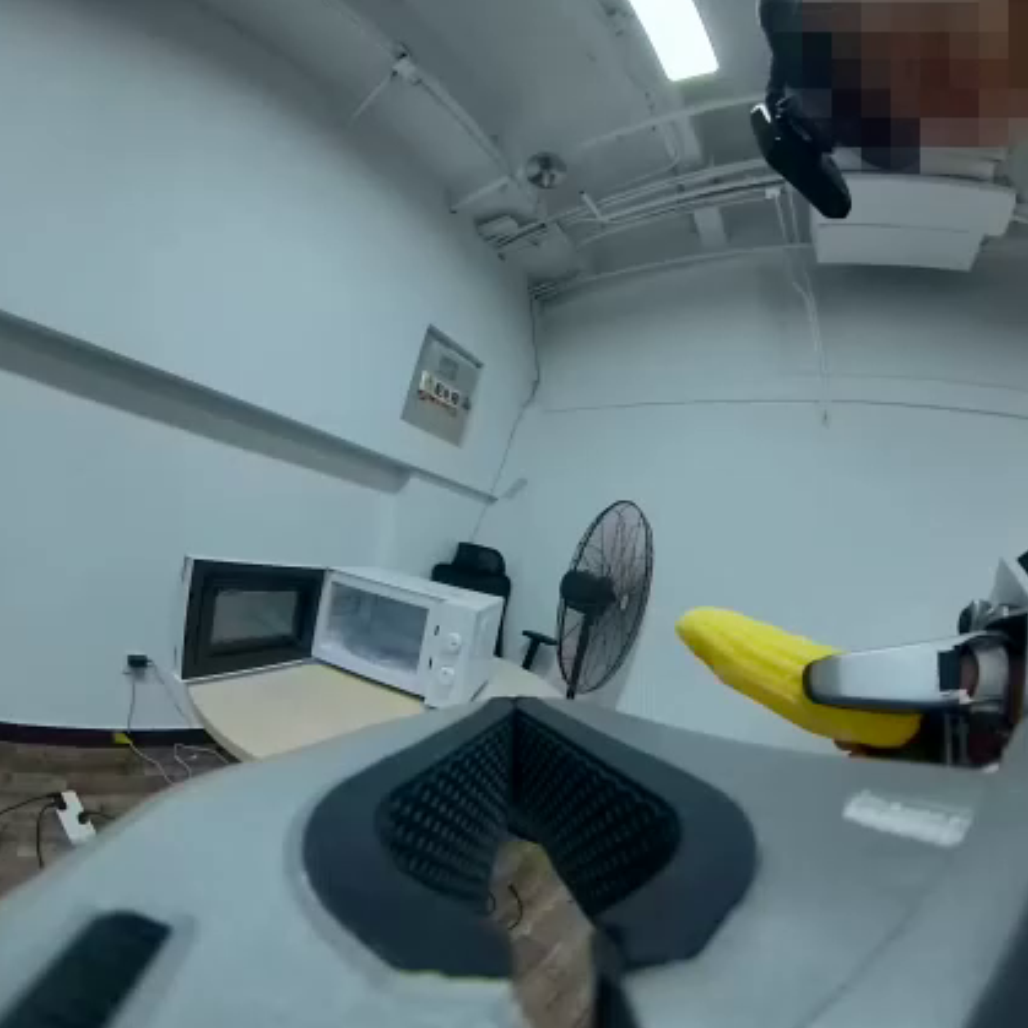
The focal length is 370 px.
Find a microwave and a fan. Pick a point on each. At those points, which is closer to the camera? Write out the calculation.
Microwave: pixel (408, 634), depth ≈ 110.3 cm
Fan: pixel (604, 594), depth ≈ 143.3 cm
Compare the depths: 110.3 < 143.3
Answer: microwave
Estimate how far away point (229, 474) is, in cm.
130.5
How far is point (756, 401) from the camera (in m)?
1.61
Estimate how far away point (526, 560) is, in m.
2.27
